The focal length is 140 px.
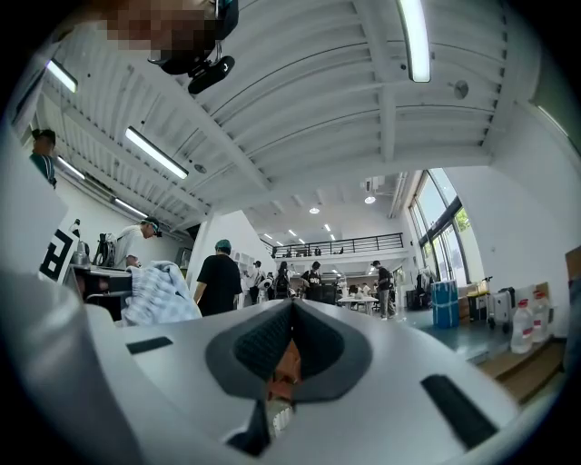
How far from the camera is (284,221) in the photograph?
7.982 meters

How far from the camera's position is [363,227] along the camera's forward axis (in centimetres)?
695.6

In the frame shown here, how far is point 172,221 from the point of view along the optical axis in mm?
3673

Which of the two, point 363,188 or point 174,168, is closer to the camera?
point 174,168

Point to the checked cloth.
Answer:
(160, 293)

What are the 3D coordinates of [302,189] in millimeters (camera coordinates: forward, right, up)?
(2121, 146, 690)

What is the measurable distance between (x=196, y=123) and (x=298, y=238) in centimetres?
720.1

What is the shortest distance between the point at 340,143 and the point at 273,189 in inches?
50.44

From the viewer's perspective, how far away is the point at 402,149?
1456 millimetres

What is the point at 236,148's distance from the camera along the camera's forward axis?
167.3 centimetres

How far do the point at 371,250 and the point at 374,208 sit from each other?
2360mm

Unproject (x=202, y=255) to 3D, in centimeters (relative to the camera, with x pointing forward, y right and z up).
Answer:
(255.7, -190.4, -48.2)

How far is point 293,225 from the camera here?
790.4cm

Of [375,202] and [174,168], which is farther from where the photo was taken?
[375,202]

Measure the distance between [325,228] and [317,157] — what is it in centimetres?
595.9

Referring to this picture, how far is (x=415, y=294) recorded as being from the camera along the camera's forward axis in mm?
4221

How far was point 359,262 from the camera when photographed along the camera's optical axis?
6.582 metres
